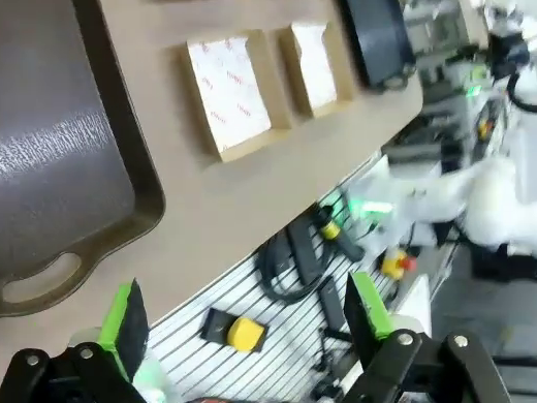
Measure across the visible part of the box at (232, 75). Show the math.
Actual size ≈ 15.2 cm
Edges: (220, 36), (255, 149)
Size in pixels = sqrt((255 - 220)^2 + (149 - 36)^2) = 118 px
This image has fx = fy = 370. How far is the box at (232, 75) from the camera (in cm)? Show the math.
Depth = focal length * actual size / size in pixels = 370 * 15.2 / 118 = 47.7 cm
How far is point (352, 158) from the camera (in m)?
0.66
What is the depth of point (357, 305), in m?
0.12
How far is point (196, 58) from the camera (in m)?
0.42
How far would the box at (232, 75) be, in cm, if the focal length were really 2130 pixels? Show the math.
Depth = focal length * actual size / size in pixels = 2130 * 15.2 / 118 = 274.4 cm
